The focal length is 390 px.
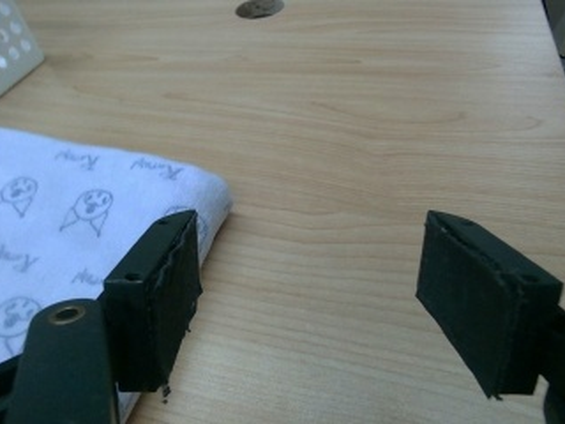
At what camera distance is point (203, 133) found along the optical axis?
0.844 ft

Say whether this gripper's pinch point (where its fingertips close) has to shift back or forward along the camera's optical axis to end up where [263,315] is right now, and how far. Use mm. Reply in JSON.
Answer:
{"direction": "forward", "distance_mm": 55}

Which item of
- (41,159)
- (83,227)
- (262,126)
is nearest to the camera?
(83,227)

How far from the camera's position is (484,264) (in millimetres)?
75

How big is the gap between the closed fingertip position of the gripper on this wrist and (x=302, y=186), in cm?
10.4

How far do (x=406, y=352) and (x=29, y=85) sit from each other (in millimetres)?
367

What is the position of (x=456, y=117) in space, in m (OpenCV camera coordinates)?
(0.108, -0.059, 0.239)

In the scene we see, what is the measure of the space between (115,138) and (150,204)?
121 mm

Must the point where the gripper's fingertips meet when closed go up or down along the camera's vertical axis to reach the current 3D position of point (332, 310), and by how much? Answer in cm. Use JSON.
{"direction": "down", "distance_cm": 3.6}

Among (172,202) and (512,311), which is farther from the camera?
(172,202)

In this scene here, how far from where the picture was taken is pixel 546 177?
200 millimetres

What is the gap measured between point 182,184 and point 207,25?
0.254m

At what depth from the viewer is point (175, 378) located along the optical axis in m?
0.153

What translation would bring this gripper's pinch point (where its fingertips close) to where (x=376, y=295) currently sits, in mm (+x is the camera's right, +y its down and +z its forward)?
(34, 30, 55)

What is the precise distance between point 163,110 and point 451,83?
20.4 cm

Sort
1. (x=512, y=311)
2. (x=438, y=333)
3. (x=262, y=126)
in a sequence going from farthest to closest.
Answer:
(x=262, y=126) → (x=438, y=333) → (x=512, y=311)

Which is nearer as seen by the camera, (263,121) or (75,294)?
(75,294)

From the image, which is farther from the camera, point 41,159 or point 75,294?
point 41,159

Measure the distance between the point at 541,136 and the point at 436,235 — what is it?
17.5cm

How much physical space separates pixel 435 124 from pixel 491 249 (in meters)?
0.177

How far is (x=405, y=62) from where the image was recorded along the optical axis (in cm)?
28.5

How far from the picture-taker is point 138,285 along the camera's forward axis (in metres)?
0.066

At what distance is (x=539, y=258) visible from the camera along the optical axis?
0.170 metres

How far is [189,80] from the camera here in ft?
0.997

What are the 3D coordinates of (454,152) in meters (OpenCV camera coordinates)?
(0.097, -0.034, 0.218)

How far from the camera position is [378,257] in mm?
180

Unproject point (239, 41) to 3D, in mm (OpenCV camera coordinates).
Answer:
(-38, -150, 337)
